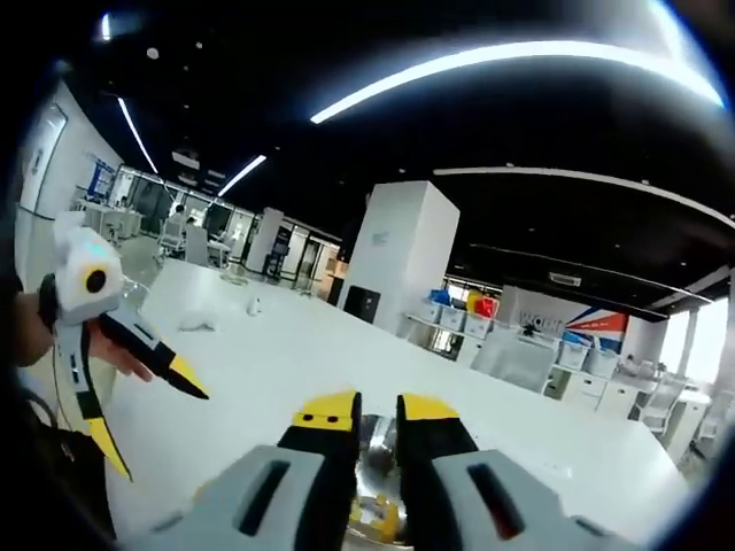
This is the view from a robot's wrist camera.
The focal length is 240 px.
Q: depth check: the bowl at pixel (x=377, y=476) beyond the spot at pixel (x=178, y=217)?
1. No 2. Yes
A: 1. No
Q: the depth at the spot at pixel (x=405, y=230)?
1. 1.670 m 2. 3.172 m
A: 2. 3.172 m
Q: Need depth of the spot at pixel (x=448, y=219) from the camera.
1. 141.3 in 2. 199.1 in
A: 1. 141.3 in
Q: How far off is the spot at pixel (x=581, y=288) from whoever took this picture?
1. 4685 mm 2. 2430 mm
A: 1. 4685 mm
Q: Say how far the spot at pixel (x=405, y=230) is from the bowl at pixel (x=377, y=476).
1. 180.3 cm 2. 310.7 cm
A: 2. 310.7 cm
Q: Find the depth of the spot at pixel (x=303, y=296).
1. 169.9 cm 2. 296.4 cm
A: 1. 169.9 cm
